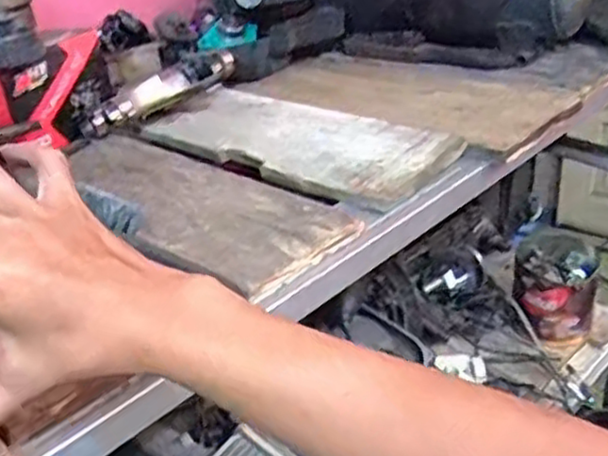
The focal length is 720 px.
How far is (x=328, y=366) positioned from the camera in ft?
1.094

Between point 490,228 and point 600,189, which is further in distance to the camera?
point 600,189

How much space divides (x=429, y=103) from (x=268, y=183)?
8.87 inches

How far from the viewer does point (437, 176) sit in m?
0.728

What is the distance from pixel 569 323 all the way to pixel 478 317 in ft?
0.515

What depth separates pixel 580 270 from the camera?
1.299 metres

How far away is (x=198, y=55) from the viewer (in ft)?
3.241

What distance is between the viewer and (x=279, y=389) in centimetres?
32.8

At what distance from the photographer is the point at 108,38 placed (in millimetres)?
1008

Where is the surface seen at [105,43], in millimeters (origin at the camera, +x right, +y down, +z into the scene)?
(-280, -259, 1006)

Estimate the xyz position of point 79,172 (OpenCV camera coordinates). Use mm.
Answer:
(-258, -63, 820)

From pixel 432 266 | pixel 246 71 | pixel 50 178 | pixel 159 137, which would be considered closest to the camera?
pixel 50 178

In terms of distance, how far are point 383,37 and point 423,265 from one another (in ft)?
1.677

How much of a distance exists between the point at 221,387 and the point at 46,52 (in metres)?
0.635

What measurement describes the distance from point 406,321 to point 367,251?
1.973ft

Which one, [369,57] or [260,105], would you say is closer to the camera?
[260,105]

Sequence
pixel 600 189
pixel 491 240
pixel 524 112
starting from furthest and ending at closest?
pixel 600 189 → pixel 491 240 → pixel 524 112

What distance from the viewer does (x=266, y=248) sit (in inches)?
24.64

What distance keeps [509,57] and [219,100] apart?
1.254ft

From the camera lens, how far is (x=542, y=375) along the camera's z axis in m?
1.246

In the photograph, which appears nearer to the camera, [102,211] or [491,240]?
[102,211]

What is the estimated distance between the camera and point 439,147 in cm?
74.0

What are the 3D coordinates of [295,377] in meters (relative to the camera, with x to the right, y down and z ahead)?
(-0.004, 0.068, 0.329)
